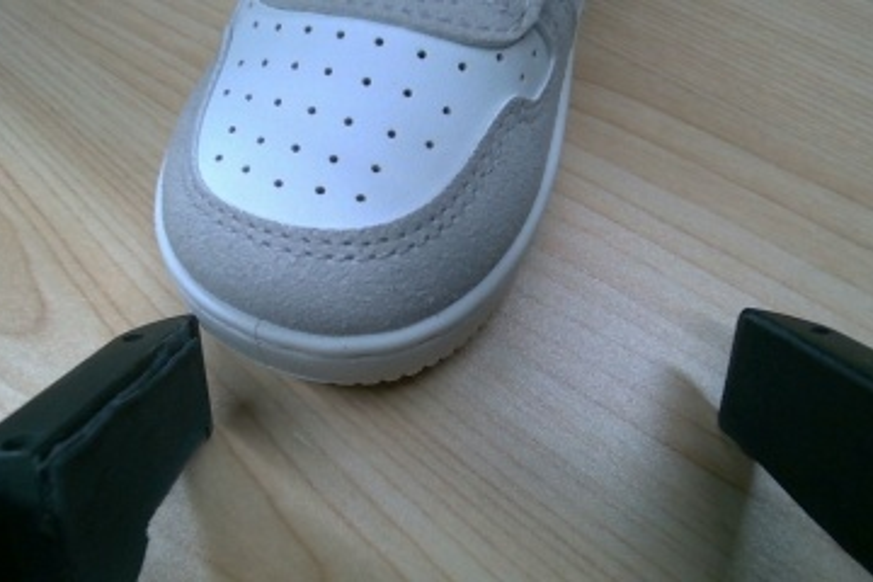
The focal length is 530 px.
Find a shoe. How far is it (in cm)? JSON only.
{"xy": [357, 175], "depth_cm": 8.3}
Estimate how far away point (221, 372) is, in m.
0.107
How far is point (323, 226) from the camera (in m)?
0.081
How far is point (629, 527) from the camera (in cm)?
9.5
